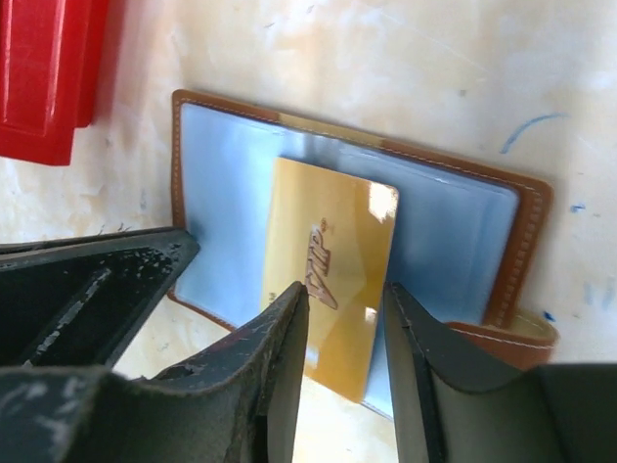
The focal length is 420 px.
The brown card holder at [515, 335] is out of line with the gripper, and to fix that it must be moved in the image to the left.
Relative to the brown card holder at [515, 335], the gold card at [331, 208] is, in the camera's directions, 0.060 m to the left, 0.041 m up and 0.016 m forward.
